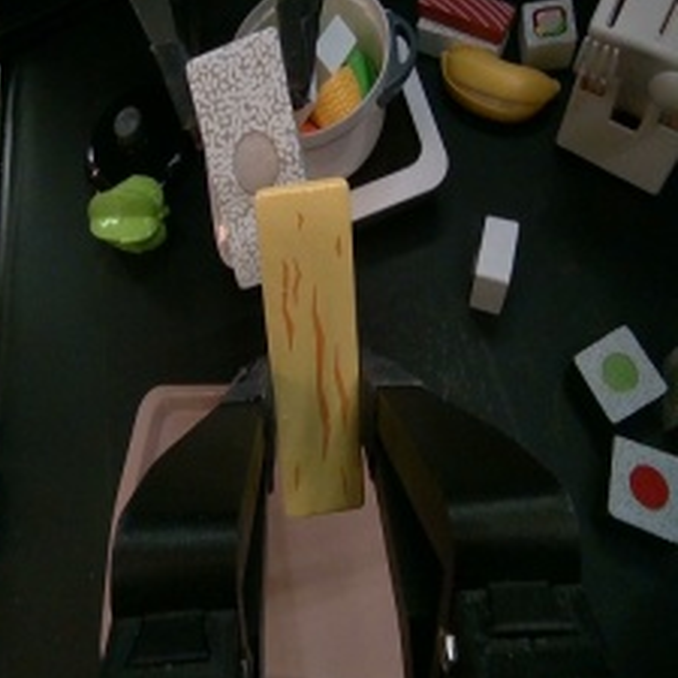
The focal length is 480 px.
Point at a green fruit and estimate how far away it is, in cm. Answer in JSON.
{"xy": [125, 218], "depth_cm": 35.2}
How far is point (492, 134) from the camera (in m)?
0.333
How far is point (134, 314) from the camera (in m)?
0.359
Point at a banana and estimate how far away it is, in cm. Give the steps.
Position in the image: (507, 79)
Edge pixels: (441, 66), (545, 107)
Size in the image = sqrt((545 - 441)^2 + (107 - 66)^2) = 112 px
Actual size ≈ 7.3 cm
Depth = focal length * actual size / size in the image = 480 * 7.3 / 112 = 31.3 cm
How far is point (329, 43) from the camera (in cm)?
29.9
